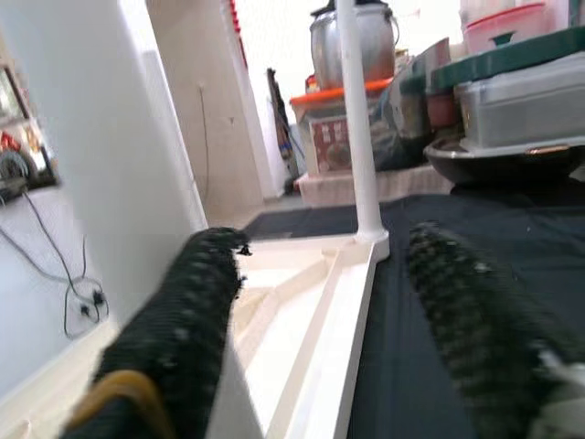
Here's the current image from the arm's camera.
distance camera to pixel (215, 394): 6.9 centimetres
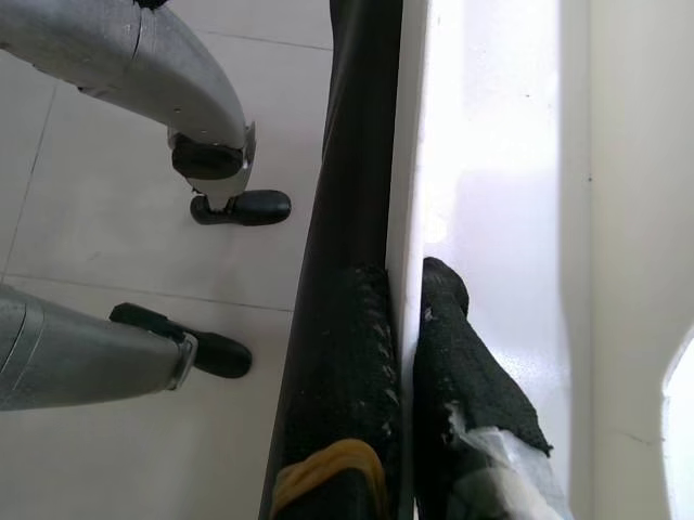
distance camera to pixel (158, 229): 78.4 centimetres
